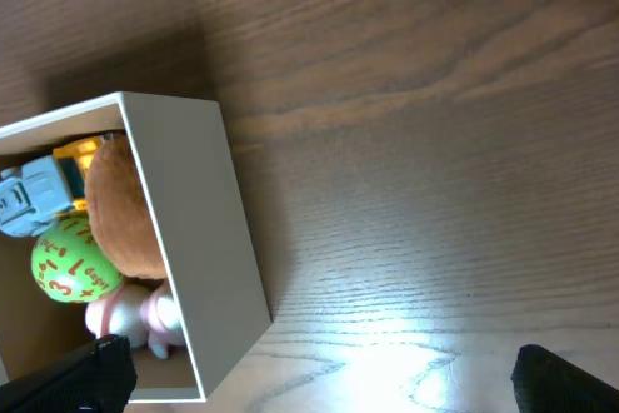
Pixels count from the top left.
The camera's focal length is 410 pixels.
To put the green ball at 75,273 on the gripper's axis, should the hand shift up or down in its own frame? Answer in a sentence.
To aim directly at the green ball at 75,273, the end effector must shift, in its own frame, down.
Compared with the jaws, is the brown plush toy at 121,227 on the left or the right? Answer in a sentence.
The side of the gripper that the brown plush toy at 121,227 is on is the left.
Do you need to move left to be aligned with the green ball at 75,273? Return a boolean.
true
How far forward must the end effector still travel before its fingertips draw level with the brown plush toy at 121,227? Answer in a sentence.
The along-axis distance from the fingertips to the brown plush toy at 121,227 works out to 15.8 cm.
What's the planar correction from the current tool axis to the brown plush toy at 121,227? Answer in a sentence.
To line the gripper up with the brown plush toy at 121,227 in its own frame, it should move 12.6 cm left and 3.6 cm down.
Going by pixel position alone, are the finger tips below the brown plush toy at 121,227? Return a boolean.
True.
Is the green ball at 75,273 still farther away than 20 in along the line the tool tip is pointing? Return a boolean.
false
